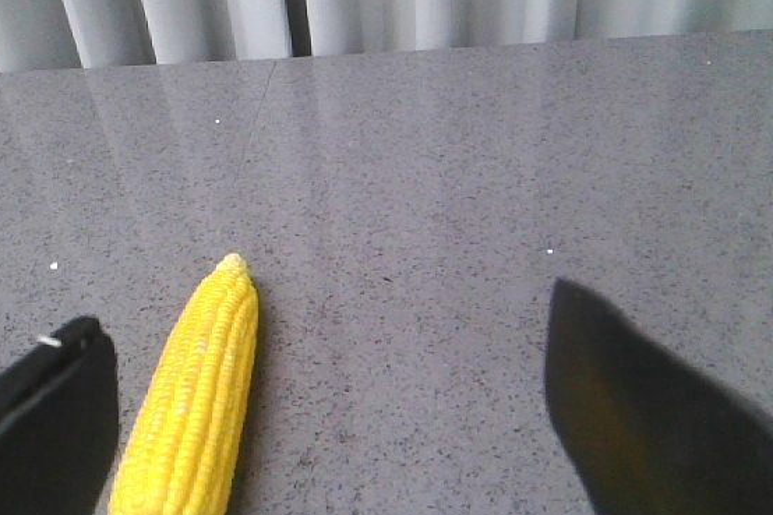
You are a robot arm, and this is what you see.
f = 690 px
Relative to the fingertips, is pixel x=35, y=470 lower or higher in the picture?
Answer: lower
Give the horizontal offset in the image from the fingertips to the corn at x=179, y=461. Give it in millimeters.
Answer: left: 63
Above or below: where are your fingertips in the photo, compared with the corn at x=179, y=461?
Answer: above
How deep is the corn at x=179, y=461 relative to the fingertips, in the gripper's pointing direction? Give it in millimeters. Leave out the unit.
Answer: 128
